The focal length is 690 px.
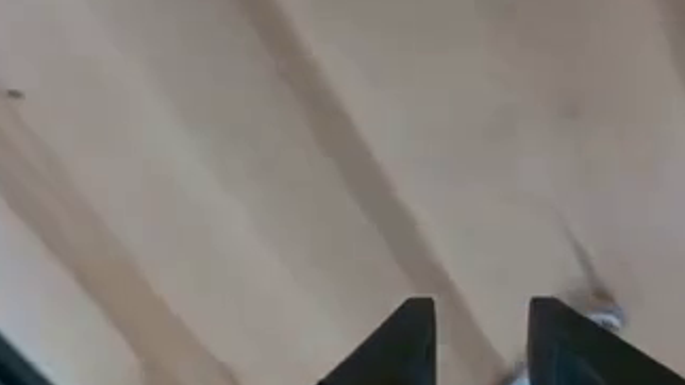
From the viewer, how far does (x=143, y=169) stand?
207mm

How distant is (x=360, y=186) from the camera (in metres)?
0.205

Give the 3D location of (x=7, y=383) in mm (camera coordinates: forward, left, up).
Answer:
(248, 114, -66)

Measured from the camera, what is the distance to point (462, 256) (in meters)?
0.214

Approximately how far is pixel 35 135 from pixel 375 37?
3.97 inches

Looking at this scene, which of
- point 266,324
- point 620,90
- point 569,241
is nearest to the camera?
point 620,90

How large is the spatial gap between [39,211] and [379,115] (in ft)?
0.349

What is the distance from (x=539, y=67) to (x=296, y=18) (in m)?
0.067

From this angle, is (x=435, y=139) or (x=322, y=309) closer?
(x=435, y=139)

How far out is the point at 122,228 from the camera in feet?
0.711

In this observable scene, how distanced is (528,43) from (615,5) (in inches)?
0.98

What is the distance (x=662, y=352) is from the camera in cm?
22.6

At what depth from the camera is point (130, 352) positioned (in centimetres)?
23.8

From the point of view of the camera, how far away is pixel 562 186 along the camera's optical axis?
20.1cm

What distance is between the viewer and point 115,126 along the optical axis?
0.202 m

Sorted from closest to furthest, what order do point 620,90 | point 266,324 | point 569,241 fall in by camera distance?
1. point 620,90
2. point 569,241
3. point 266,324

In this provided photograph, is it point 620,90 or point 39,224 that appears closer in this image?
point 620,90

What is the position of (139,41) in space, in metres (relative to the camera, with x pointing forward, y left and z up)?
(0.190, 0.053, 0.040)

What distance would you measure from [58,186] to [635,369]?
0.181 meters

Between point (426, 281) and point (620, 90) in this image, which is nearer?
point (620, 90)

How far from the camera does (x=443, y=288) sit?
0.219m

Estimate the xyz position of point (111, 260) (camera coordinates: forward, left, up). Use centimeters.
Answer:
(22.2, 7.1, -2.1)

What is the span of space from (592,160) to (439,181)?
0.150 ft
